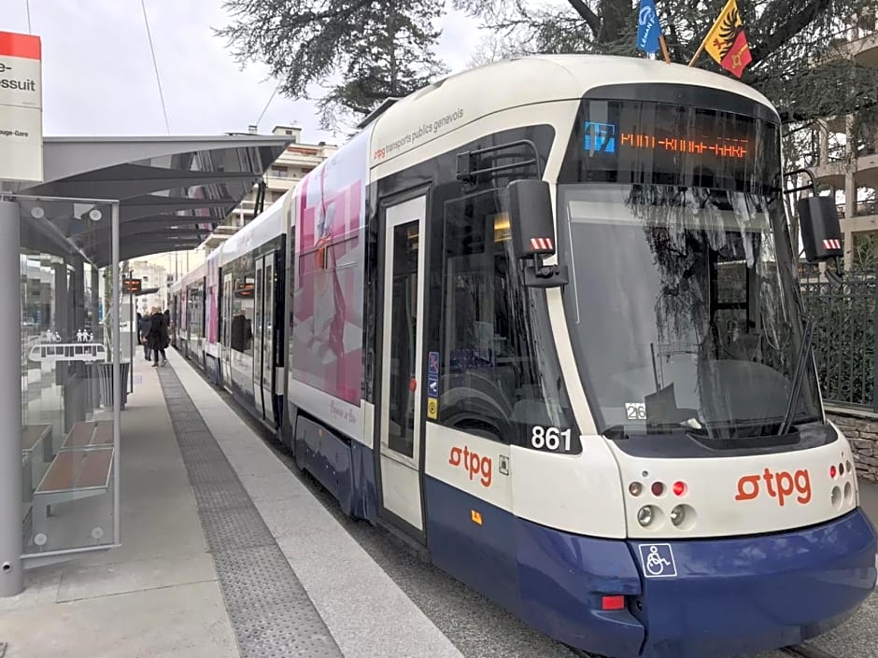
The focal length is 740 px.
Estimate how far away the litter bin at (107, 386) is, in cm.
569.9
